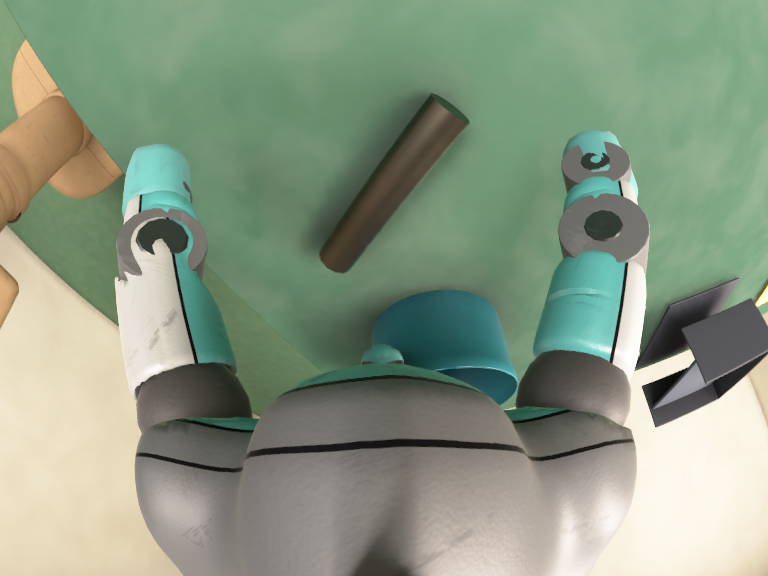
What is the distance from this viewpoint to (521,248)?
0.653ft

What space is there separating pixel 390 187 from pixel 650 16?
0.152 m

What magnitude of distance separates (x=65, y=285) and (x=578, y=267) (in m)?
2.070

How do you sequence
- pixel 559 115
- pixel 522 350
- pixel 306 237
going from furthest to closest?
pixel 522 350 → pixel 306 237 → pixel 559 115

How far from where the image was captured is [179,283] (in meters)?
0.063

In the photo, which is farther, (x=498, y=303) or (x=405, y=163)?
(x=498, y=303)

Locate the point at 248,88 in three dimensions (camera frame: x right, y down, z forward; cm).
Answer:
(-5.7, -8.4, 12.0)

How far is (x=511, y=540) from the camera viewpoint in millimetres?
28

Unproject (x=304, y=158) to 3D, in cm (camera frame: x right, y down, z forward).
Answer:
(-3.7, -6.0, 15.0)

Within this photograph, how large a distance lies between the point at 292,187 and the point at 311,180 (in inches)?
0.42

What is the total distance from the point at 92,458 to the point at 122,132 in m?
1.903

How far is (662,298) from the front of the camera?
250 mm

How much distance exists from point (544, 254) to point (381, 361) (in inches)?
4.87

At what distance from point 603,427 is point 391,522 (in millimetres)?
41

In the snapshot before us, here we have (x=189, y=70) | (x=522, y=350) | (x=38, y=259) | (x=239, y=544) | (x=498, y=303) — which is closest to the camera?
(x=239, y=544)

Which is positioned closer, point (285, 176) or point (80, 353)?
point (285, 176)

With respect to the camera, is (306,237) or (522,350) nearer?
(306,237)

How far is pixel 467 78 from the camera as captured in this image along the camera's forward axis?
4.81 inches

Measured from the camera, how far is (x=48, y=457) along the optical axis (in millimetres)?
895

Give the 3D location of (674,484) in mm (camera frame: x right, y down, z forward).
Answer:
(1753, 1186, 1307)

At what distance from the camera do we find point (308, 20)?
10.1cm

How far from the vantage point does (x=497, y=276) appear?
218 millimetres

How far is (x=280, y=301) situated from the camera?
0.229 metres
